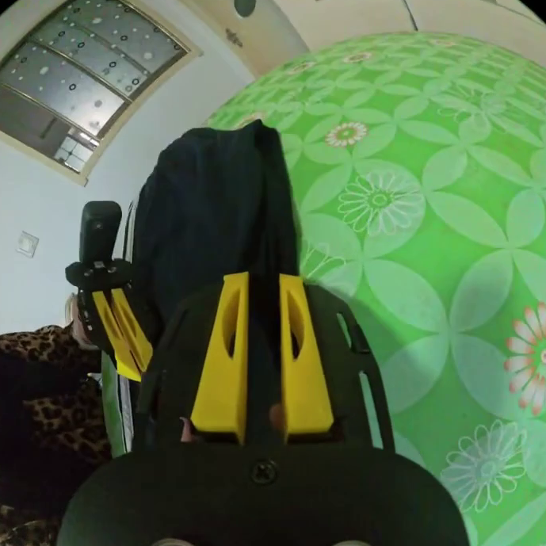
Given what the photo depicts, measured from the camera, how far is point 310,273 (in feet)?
0.618

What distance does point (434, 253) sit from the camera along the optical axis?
133mm

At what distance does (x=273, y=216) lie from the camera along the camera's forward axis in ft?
0.739

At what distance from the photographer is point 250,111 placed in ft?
1.389

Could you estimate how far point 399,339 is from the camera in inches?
5.00

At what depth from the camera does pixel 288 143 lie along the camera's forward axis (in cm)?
28.6

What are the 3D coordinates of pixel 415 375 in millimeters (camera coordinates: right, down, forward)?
(90, 60, 111)

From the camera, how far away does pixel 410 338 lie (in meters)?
0.123

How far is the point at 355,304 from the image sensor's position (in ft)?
0.505

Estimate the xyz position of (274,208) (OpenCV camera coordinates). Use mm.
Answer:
(2, -68, 229)

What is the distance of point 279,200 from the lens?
0.763ft
